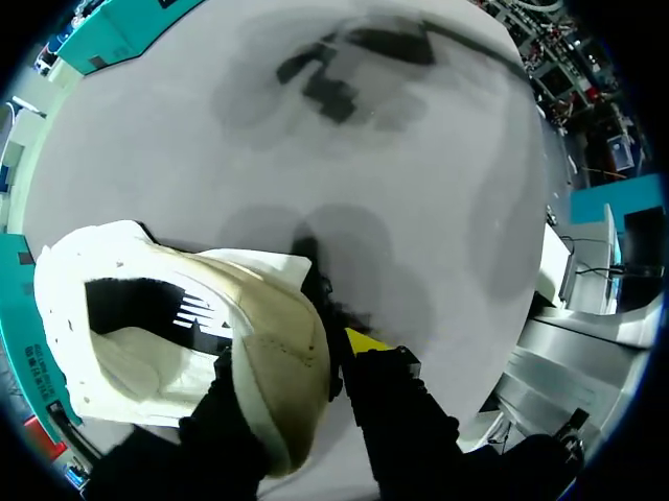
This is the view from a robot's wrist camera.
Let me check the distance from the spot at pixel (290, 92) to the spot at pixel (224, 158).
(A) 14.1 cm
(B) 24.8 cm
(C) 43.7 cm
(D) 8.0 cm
(D)
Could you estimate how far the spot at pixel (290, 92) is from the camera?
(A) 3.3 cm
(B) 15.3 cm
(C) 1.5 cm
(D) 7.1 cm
(B)
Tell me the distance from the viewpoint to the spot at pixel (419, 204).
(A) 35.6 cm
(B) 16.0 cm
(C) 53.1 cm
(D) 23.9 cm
(B)
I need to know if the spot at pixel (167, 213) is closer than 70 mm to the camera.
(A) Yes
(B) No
(B)
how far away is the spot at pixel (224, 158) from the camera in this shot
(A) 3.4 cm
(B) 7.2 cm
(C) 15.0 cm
(C)
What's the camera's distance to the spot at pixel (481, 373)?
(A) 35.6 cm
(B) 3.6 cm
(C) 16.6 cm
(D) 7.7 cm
(C)
